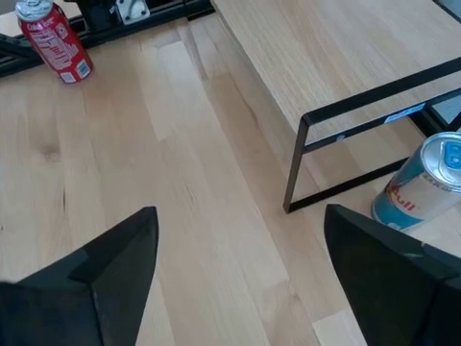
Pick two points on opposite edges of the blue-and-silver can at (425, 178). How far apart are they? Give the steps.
True span ≈ 5.0 cm
Opposite edges: (407, 161), (452, 205)
Apparent span = √((452 − 407)² + (205 − 161)²) = 63 px
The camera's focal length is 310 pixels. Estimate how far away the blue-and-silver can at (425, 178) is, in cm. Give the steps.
Distance from the camera = focal length × true span ÷ apparent span = 310 × 5.0 ÷ 63 = 24.6 cm
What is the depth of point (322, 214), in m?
0.375
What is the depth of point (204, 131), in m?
0.451
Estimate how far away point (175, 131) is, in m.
0.457
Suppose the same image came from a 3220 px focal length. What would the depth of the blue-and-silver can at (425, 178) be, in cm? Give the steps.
Distance from the camera = focal length × true span ÷ apparent span = 3220 × 5.0 ÷ 63 = 255.6 cm
